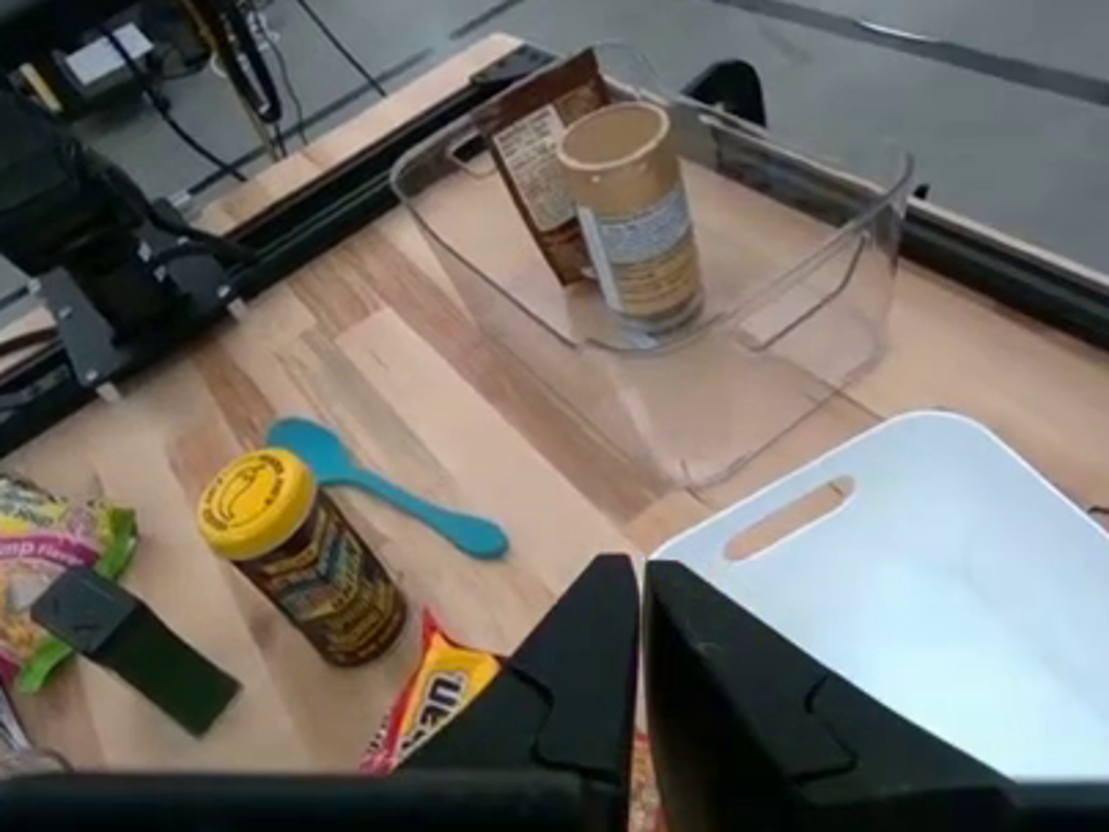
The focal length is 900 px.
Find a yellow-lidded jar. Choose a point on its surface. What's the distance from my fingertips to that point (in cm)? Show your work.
Where the fingertips would meet: pixel (644, 596), depth: about 10.9 cm
Yellow-lidded jar: pixel (273, 525), depth: about 35.1 cm
Ahead = object depth - fingertip depth = 35.1 - 10.9 = 24.2 cm
Right of the fingertips: about -12.3 cm
Down from the fingertips: about 1.4 cm
Distance = sqrt(ahead^2 + right^2 + down^2) = sqrt(24.2^2 + (-12.3)^2 + 1.4^2) = 27.2 cm
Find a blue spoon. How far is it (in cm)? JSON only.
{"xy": [481, 536], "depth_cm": 45.1}
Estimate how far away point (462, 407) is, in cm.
52.4
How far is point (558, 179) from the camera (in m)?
0.514
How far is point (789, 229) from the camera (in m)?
0.546
